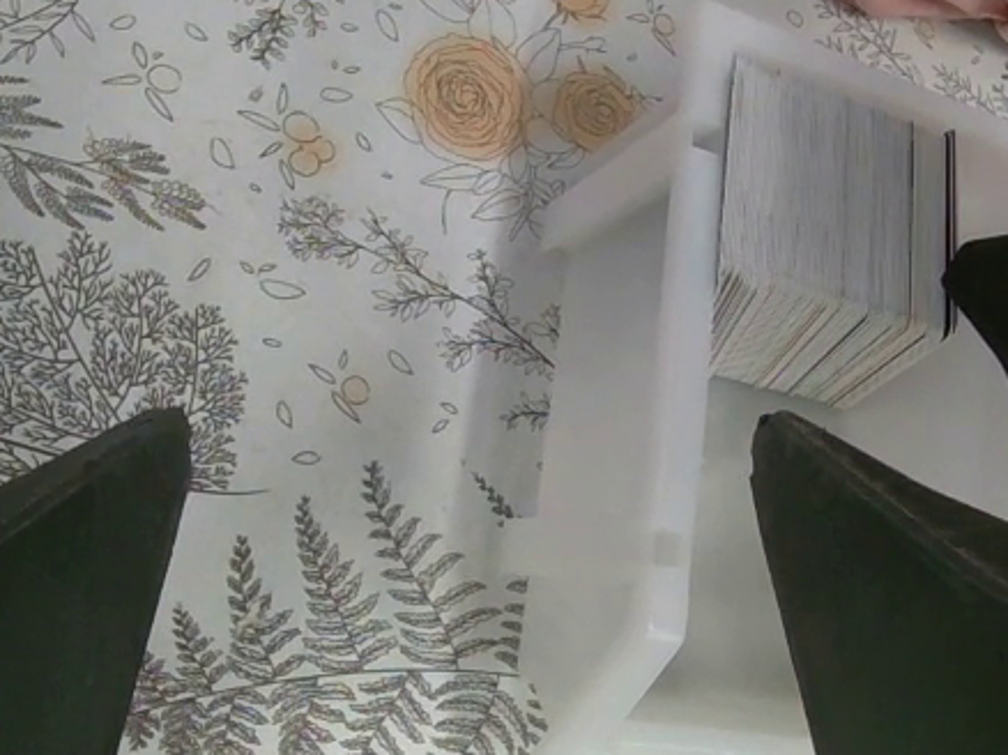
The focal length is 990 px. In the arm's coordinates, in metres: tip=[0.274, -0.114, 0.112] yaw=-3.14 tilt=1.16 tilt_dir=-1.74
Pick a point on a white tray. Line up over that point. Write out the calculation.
White tray: at (657, 647)
Spot straight below the gripper: (320, 483)
Offset right in the image ≈ 0.049 m
Offset up in the image ≈ -0.034 m
Image right, in the arm's axes = (cos(yaw), sin(yaw)) = (cos(-3.14), sin(-3.14)) = (-1.000, -0.002)
Image up, in the arm's axes = (-sin(yaw), cos(yaw)) = (0.002, -1.000)
Move = offset right × image right + offset up × image up = 0.049 × (-1.000, -0.002) + (-0.034) × (0.002, -1.000) = (-0.049, 0.034) m
New position = tip + move = (0.274, -0.114) + (-0.049, 0.034) = (0.225, -0.080) m
Length of the move = √((-0.049)² + 0.034²) = 0.060 m
Lined up already (within 0.02 m)? 0.060 ≥ 0.02, so no
